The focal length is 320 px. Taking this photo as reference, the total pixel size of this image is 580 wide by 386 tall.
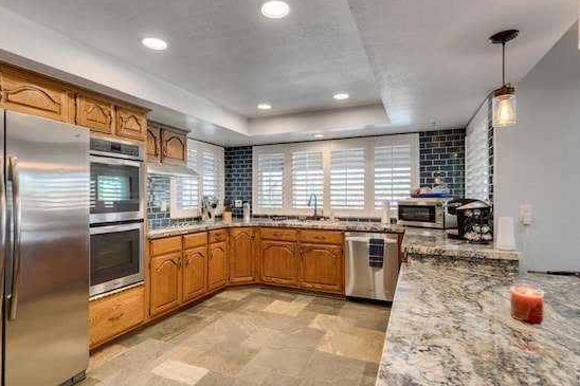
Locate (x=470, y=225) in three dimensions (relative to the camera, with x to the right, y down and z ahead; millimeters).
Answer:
(1331, 241, 2465)

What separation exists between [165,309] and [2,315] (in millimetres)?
1615

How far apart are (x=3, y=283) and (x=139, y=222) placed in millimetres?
1184

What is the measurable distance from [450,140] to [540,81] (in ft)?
5.86

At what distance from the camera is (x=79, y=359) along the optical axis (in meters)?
2.13

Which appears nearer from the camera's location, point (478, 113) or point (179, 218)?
point (478, 113)

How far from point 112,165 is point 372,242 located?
2829mm

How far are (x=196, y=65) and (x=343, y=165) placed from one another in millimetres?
2650

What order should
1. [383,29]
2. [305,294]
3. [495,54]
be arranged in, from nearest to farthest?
1. [383,29]
2. [495,54]
3. [305,294]

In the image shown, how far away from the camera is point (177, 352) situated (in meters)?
2.58

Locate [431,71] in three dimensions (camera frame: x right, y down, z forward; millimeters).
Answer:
(928, -806, 2167)

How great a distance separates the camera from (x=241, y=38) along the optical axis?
2.10 meters

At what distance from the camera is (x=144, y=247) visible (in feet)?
9.50

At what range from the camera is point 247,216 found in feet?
15.8

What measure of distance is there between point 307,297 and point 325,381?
1806mm

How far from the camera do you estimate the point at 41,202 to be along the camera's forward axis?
1.88 meters

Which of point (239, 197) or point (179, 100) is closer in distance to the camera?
point (179, 100)

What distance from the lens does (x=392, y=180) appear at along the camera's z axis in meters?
4.34

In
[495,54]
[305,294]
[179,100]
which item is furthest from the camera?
[305,294]

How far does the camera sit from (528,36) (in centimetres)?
167

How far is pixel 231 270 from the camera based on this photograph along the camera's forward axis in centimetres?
428

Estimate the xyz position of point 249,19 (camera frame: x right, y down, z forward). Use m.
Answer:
(-0.24, -1.02, 1.87)

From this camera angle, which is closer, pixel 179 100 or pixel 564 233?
pixel 564 233
